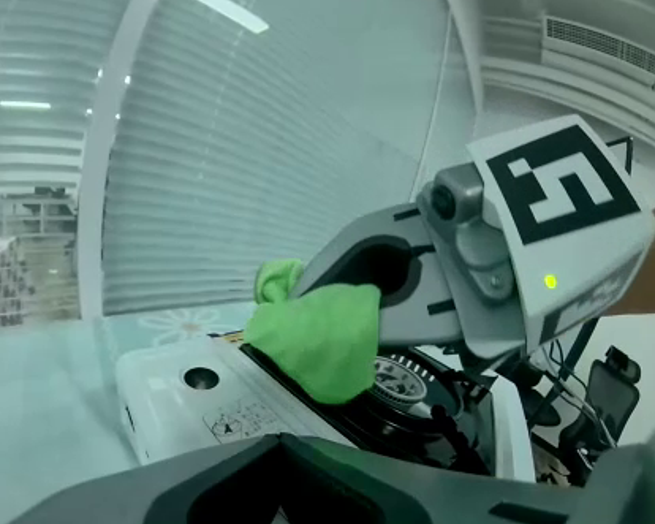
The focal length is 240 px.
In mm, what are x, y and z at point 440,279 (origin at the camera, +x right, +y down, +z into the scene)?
(60, 8, 127)

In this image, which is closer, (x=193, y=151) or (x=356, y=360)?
(x=356, y=360)

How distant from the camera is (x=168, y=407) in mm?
94

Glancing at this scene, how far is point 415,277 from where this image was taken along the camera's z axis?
5.32 inches

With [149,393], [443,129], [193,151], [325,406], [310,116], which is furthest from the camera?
[443,129]

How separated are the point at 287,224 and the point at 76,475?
56.2cm

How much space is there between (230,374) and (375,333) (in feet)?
0.328

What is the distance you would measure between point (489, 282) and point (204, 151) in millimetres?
422

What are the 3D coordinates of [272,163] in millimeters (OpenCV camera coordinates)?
(-105, -205, 483)

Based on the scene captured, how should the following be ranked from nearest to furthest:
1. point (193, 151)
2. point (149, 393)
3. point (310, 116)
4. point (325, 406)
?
point (149, 393)
point (325, 406)
point (193, 151)
point (310, 116)

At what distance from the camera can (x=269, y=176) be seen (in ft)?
1.598

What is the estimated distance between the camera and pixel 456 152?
152.4 cm

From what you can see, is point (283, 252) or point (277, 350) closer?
point (277, 350)

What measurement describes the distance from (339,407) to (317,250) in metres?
0.565

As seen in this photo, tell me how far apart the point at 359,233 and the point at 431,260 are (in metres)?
0.051

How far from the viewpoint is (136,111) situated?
0.258m

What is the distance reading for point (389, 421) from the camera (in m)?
0.148

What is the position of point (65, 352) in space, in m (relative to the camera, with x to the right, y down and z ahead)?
(-0.297, 0.089, 0.159)

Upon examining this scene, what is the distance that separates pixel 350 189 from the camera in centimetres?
72.8

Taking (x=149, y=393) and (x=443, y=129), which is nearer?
(x=149, y=393)

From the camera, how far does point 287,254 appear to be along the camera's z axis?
59.8cm

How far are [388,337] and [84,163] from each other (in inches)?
14.84

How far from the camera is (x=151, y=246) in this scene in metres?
0.326
